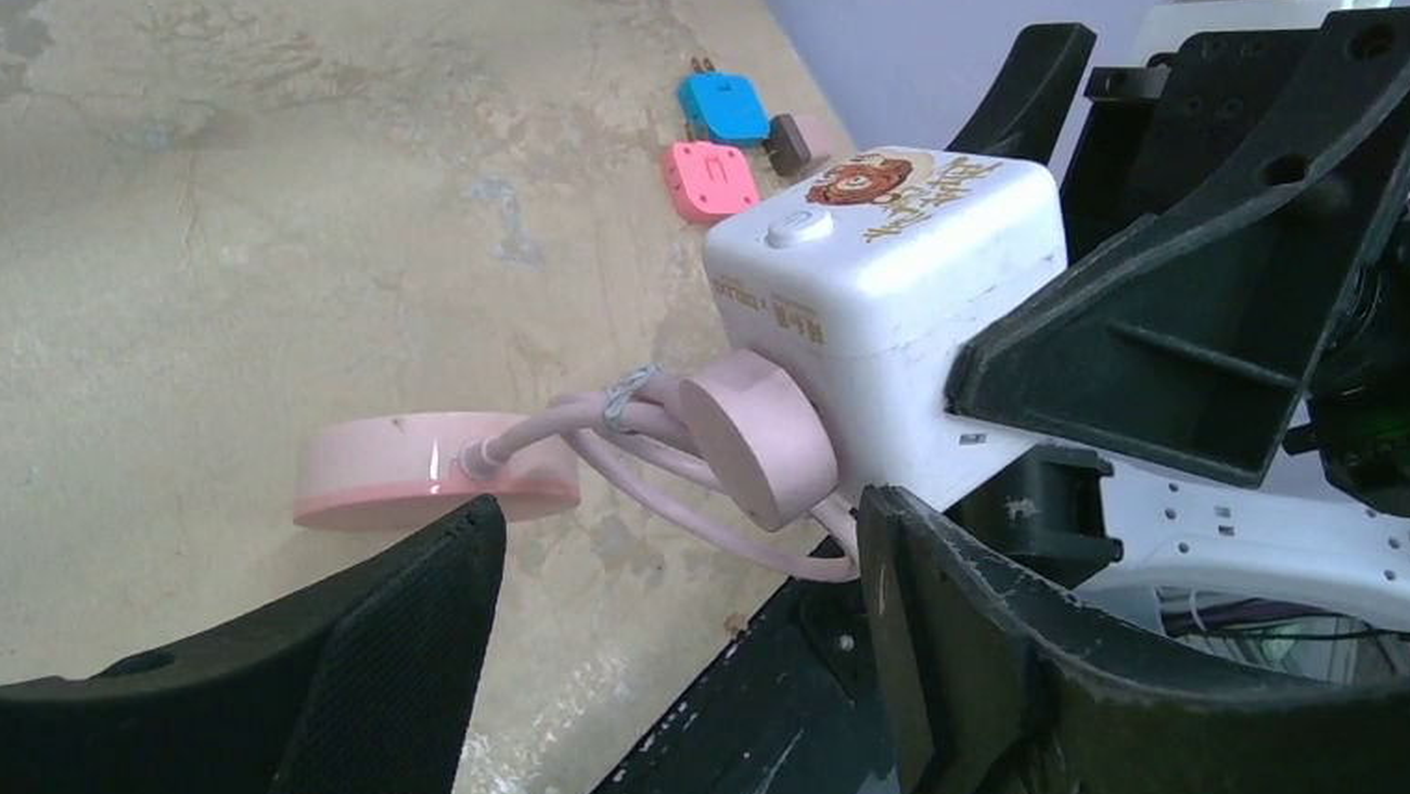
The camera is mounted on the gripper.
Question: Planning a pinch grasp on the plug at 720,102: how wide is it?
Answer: Probably around 0.07 m.

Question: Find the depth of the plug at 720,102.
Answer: About 0.57 m.

